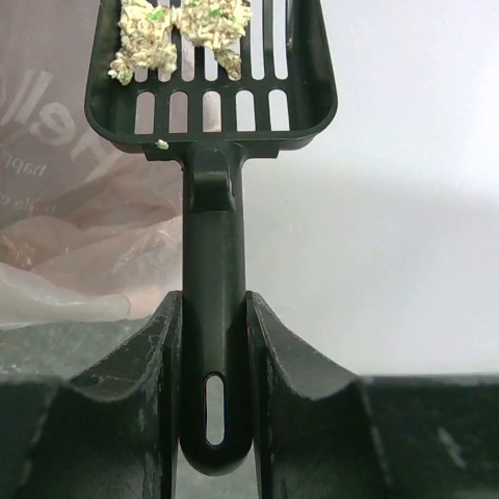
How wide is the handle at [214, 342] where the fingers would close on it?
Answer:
about 20 mm
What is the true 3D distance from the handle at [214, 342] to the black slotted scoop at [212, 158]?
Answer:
about 66 mm
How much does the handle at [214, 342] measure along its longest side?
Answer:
about 112 mm
